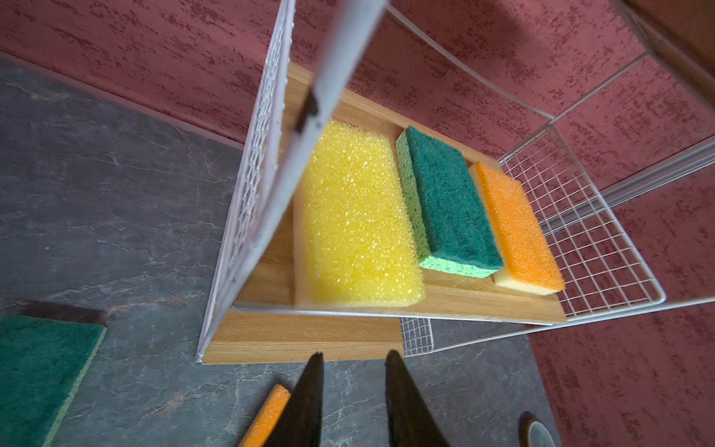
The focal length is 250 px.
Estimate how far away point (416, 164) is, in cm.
19.8
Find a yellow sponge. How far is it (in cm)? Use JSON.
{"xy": [356, 252], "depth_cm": 13.0}
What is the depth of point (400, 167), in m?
0.22
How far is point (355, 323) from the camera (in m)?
0.39
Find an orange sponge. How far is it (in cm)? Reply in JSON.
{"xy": [269, 415], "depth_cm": 28.3}
